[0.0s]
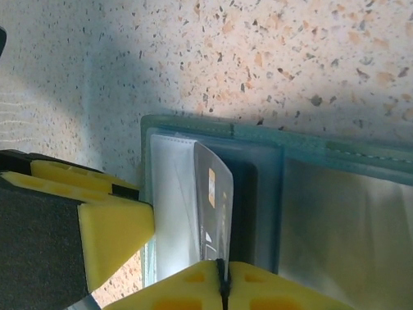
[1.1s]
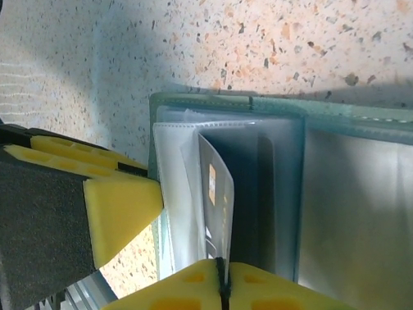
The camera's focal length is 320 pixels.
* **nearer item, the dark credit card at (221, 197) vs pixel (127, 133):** the dark credit card at (221, 197)
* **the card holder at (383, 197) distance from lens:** 0.084 m
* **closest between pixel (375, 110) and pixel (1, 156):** pixel (375, 110)
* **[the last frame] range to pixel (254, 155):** 0.104 m
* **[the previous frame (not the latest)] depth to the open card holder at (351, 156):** 0.091 m
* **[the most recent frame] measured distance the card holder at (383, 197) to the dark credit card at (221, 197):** 0.046 m
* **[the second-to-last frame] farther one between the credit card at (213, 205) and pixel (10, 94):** pixel (10, 94)
